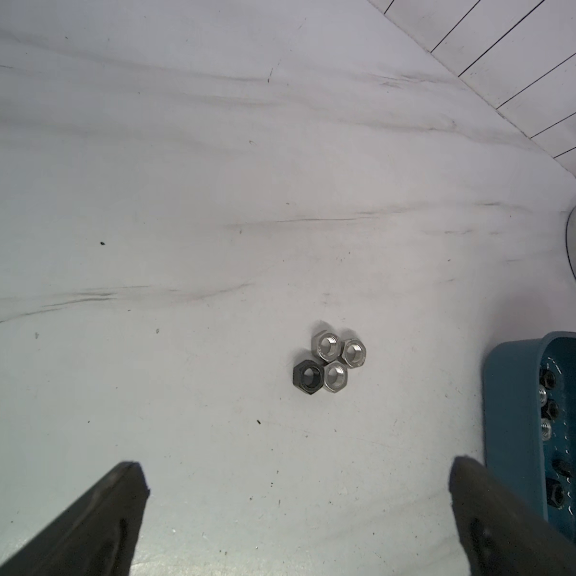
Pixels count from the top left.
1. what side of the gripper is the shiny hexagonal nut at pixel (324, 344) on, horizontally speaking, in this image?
right
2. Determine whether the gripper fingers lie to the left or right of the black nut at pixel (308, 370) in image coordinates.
left
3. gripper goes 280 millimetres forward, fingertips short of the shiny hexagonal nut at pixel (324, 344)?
no
